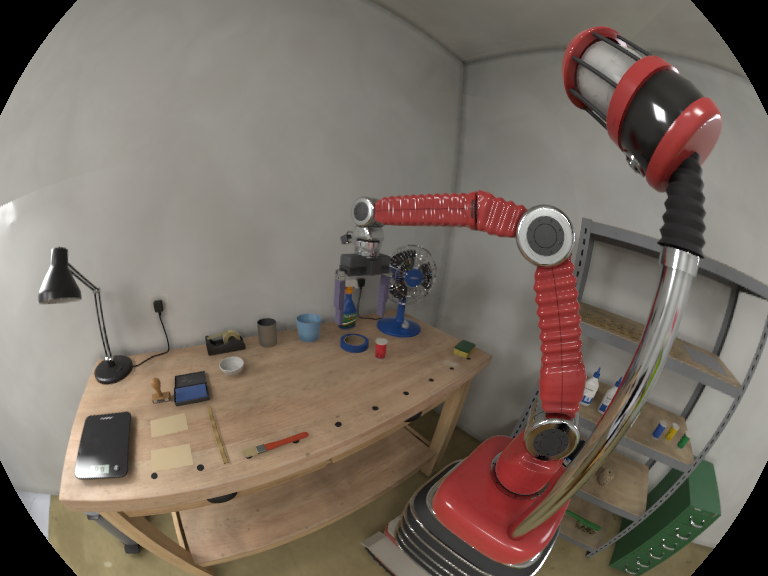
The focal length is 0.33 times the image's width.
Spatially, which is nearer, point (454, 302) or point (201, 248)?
point (201, 248)

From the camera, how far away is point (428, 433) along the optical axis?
1568 millimetres

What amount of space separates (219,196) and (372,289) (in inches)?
32.82

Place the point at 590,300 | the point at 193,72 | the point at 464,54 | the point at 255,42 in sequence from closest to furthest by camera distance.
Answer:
the point at 193,72 → the point at 255,42 → the point at 590,300 → the point at 464,54

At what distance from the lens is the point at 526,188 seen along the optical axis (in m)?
1.14

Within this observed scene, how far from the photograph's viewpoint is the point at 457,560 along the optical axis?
16.12 inches

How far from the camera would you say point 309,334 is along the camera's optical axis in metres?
0.94

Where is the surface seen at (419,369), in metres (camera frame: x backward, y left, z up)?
(-0.860, -0.126, -0.288)

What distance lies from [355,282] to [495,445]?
0.82m

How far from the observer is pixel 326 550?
27.43 inches

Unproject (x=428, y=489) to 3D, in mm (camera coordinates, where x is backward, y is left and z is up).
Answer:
(-619, -141, -640)

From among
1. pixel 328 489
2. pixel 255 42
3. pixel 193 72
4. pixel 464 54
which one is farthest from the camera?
pixel 464 54

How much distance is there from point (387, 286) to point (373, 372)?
0.31 metres

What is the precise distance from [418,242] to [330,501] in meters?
1.39

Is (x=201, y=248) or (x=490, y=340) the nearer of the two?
(x=201, y=248)

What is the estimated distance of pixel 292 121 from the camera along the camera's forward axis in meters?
0.78

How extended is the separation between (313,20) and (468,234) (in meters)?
1.44

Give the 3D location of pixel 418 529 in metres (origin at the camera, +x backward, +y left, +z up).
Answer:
(-0.535, -0.108, -0.760)

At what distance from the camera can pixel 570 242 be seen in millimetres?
324

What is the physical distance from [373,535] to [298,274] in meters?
1.22

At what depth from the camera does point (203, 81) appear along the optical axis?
502mm

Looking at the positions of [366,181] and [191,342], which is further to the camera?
[366,181]

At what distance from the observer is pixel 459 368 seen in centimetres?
88.2
